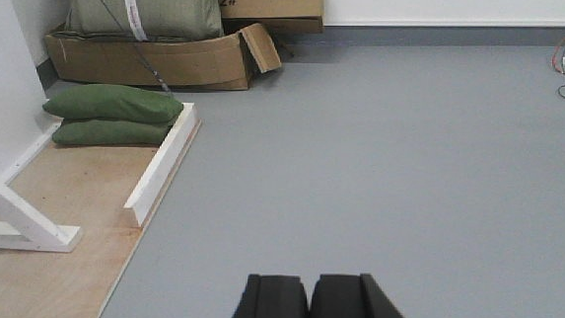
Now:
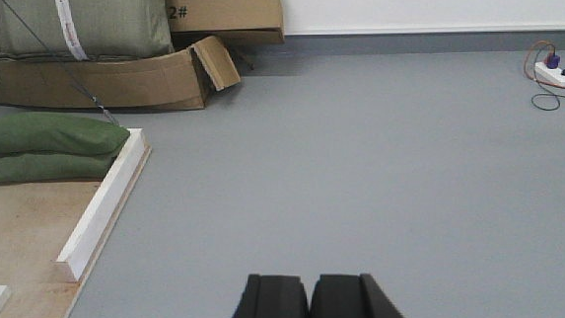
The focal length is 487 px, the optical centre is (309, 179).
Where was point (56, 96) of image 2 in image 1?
[116, 73]
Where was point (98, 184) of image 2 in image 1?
[155, 149]
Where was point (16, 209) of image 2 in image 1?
[84, 168]
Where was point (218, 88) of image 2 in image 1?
[262, 70]
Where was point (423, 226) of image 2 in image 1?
[447, 196]
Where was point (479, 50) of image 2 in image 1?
[510, 44]
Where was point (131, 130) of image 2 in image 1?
[185, 104]
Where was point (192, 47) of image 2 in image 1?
[240, 32]
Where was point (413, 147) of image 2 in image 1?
[442, 129]
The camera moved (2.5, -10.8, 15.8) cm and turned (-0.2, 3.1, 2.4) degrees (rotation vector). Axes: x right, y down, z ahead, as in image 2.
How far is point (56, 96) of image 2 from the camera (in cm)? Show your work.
Match in image 1: (116, 73)
Lens distortion: small
Corrected for the turn = (116, 73) rotated by (0.2, -3.1, -2.4) degrees = (80, 78)
Parallax in x = 80 - 56 = 24 px
Pixels from centre = 80 - 309 = -229 px
Depth = (focal length * move right - pixels from centre * move ahead) / parallax = (487 * 2.5 - (-229) * 15.8) / 24 = (1217.5 - (-3618.2)) / 24 = 4835.7 / 24 = 201.5 cm
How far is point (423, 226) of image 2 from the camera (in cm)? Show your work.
Match in image 1: (447, 196)
Lens distortion: small
Corrected for the turn = (447, 196) rotated by (0.2, -3.1, -2.4) degrees = (419, 189)
Parallax in y = 189 - 226 = -37 px
Pixels from centre = 189 - 179 = 10 px
Depth = (focal length * move down - pixels from centre * move ahead) / parallax = (487 * (-10.8) - 10 * 15.8) / (-37) = (-5259.6 - 158) / (-37) = -5417.6 / (-37) = 146.4 cm
